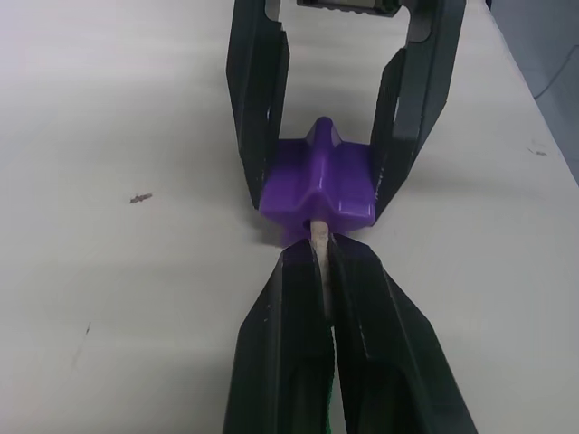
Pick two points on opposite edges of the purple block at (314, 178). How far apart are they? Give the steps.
Physical size ≈ 3.0 cm
Opposite edges: (265, 184), (369, 172)
Size in pixels = √((369 - 265)² + (184 - 172)²) = 105 px
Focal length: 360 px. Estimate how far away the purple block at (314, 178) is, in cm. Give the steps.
Distance = focal length × physical size / size in pixels = 360 × 3.0 / 105 = 10.3 cm
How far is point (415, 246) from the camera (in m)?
0.116
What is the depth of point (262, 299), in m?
0.073
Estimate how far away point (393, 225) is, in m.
0.120
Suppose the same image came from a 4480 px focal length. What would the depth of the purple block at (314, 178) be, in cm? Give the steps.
Distance = focal length × physical size / size in pixels = 4480 × 3.0 / 105 = 128.0 cm
